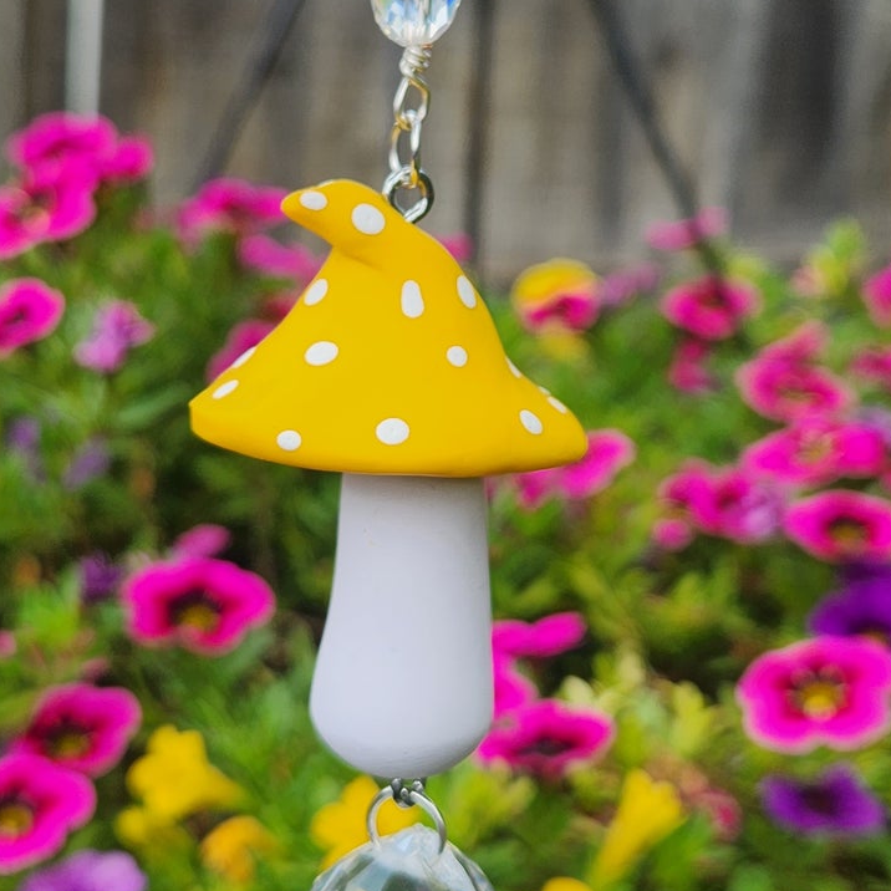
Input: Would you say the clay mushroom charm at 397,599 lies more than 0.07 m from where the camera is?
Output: yep
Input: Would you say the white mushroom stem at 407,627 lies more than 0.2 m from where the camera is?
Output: nope
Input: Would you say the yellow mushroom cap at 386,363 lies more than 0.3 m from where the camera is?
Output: nope
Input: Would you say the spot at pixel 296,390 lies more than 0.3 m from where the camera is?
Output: nope
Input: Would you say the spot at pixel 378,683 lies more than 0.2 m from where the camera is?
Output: nope
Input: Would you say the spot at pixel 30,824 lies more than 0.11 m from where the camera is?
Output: yep
